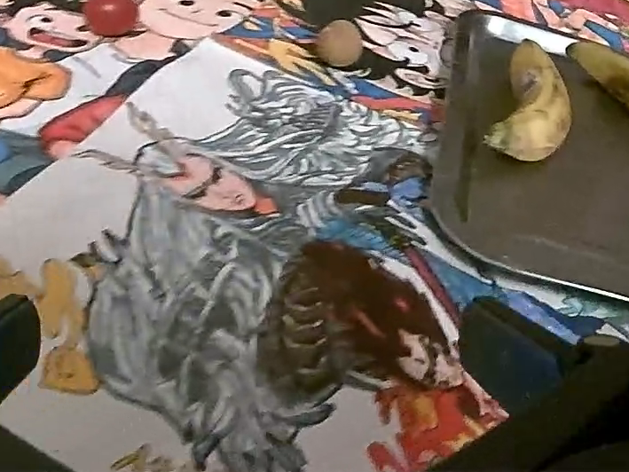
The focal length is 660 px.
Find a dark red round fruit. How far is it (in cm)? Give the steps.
Pixel: (112, 13)
Edge pixels: (83, 12), (137, 12)
Size in the image = 137 - 83 = 54 px
Physical size ≈ 3.2 cm
Distance from the camera = focal length · physical size / size in the image = 660 · 3.2 / 54 = 39.1 cm
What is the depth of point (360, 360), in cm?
20.1
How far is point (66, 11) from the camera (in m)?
0.402
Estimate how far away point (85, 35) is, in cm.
38.0
